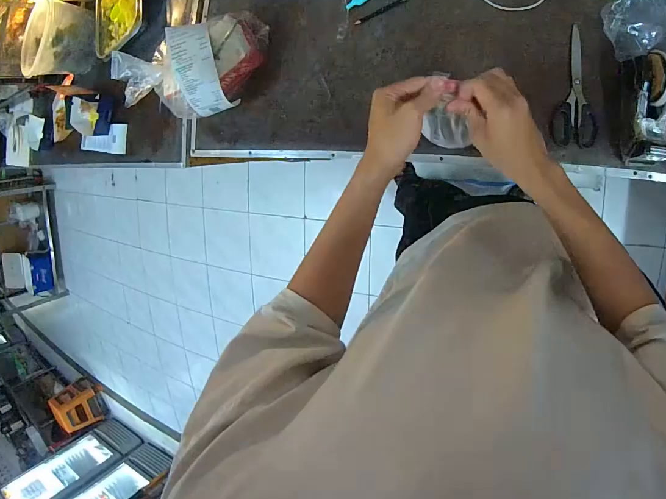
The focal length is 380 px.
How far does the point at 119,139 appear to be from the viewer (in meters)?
0.835

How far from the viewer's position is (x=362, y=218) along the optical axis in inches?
15.24

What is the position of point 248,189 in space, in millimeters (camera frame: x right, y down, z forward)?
(-379, -260, 1633)

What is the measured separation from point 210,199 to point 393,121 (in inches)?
60.73

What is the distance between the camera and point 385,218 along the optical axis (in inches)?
52.61

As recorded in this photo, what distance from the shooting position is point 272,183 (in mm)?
1587

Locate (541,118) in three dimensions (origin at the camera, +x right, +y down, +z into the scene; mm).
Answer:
(309, -192, 474)

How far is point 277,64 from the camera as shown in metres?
0.627

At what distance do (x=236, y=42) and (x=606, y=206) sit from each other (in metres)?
1.283

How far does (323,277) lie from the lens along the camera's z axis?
1.266 ft

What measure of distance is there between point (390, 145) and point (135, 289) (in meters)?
2.260

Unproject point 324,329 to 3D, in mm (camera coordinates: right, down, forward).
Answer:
(-10, 83, 387)

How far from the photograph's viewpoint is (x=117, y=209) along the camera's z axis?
2.051m

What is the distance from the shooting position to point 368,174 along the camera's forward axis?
377 millimetres

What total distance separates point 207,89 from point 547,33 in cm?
57.2

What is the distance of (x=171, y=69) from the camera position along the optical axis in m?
0.561

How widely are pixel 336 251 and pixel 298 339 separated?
97 millimetres
